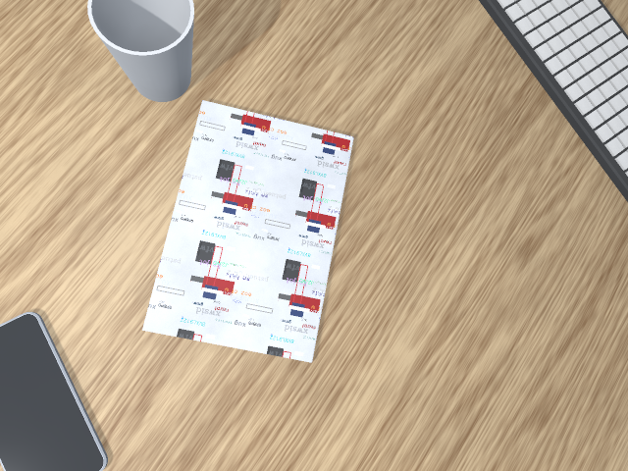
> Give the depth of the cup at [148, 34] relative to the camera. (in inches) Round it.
19 inches
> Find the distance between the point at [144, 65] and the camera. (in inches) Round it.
16 inches
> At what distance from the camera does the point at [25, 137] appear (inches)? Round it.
19 inches
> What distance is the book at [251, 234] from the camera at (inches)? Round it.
19 inches
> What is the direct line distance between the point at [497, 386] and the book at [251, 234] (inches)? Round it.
11 inches
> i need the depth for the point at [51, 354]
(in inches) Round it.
17 inches
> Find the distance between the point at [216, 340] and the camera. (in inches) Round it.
18 inches
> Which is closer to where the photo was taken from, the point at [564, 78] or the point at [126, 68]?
the point at [126, 68]
